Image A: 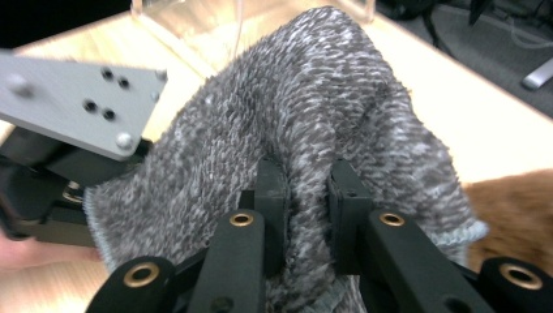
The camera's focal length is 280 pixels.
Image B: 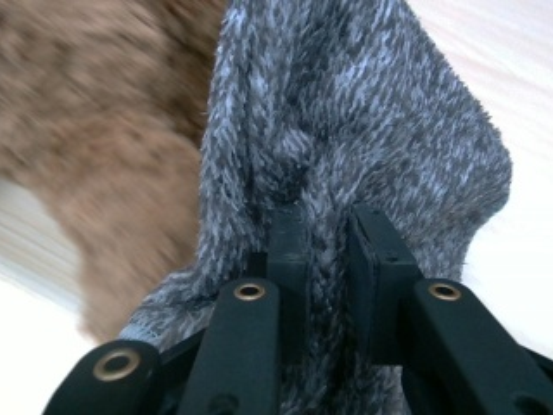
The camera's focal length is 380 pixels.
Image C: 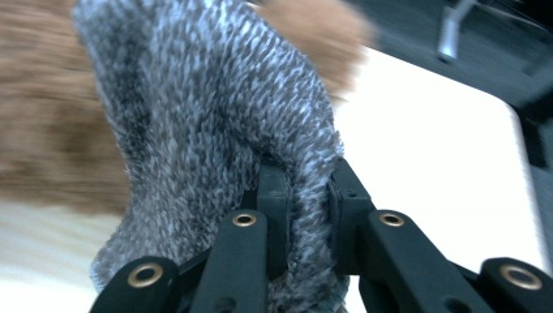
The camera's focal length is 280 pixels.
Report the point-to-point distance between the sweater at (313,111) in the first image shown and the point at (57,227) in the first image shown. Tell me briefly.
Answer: Around 122 mm.
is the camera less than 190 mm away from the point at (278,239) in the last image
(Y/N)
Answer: Y
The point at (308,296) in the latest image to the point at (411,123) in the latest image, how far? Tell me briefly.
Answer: Best guess: 255 mm.
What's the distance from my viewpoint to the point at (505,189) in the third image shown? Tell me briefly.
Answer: Close to 266 mm.
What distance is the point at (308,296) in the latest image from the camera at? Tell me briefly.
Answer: About 82 mm.
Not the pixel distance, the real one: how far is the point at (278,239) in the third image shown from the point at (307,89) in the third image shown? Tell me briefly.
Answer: Straight line: 44 mm.
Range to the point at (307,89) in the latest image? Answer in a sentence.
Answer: Its depth is about 83 mm.
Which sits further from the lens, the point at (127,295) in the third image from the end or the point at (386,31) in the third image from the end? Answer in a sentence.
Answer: The point at (386,31) in the third image from the end is further away.
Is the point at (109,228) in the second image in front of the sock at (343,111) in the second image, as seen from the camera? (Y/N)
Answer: N
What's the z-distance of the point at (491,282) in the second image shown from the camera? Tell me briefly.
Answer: About 199 mm.
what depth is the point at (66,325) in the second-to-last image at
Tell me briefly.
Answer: Approximately 186 mm.
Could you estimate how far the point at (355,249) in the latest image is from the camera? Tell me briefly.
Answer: About 80 mm.
